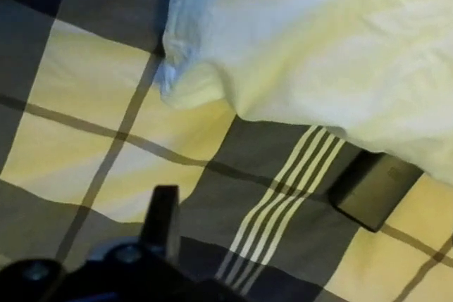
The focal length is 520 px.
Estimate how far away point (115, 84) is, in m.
0.403
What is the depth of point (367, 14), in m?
0.311
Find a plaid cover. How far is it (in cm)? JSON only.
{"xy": [66, 122], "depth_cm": 41.7}
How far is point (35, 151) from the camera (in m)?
0.427
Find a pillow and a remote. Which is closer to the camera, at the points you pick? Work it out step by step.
Pillow: pixel (439, 38), depth ≈ 31.4 cm
Remote: pixel (377, 191), depth ≈ 44.0 cm
Compare the depths: 31.4 < 44.0
Answer: pillow
